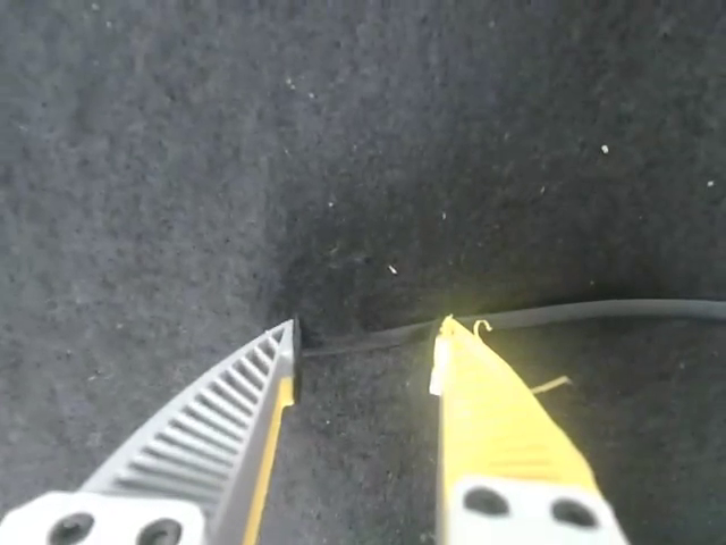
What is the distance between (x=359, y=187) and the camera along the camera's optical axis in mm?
109

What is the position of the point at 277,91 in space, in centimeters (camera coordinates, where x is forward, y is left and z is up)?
(10.2, 1.4, 3.4)

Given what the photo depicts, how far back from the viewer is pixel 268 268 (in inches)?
4.53

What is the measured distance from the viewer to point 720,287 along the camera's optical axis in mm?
118

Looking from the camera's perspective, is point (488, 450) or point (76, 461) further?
point (76, 461)

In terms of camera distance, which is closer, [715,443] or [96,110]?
[96,110]

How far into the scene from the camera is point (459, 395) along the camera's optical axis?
0.097m

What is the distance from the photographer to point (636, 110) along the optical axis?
105 millimetres

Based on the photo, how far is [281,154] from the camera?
0.107 m

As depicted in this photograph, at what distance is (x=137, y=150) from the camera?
106 millimetres

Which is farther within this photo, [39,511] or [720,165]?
[720,165]

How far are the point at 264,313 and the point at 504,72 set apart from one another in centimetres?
7.2

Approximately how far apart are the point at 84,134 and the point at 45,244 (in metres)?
0.026

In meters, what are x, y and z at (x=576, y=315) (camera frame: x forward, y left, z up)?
(0.119, -0.052, -0.012)

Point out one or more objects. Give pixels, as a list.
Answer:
- thin black wire [590,310]

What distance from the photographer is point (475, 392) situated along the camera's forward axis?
0.098m

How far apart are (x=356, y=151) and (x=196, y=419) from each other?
60 millimetres

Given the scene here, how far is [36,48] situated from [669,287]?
0.465ft
